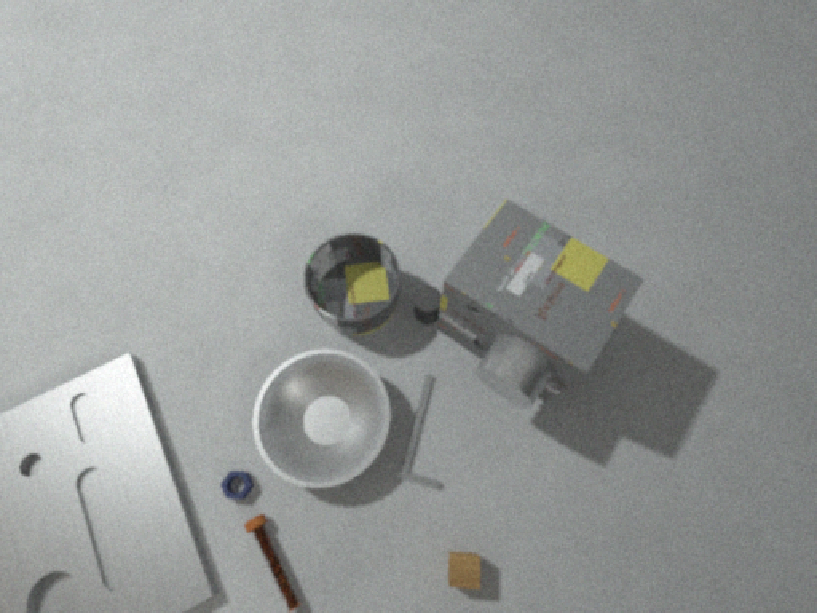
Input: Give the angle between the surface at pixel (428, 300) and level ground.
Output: 2 deg
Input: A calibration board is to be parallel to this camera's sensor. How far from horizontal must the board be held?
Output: 21 deg
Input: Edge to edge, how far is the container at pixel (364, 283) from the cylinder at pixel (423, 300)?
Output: 13mm
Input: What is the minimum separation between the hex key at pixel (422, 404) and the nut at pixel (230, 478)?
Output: 109mm
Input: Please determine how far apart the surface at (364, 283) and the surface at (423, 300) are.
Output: 60mm
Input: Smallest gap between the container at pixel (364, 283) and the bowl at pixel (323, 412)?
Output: 19mm
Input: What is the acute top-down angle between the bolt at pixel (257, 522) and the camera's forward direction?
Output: 30 deg
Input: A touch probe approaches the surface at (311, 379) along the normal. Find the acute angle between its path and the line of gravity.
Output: 36 deg
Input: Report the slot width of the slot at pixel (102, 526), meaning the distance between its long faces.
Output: 20mm
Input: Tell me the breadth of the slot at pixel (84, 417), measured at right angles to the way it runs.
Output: 15mm
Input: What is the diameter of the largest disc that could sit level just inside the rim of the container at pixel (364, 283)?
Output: 71mm
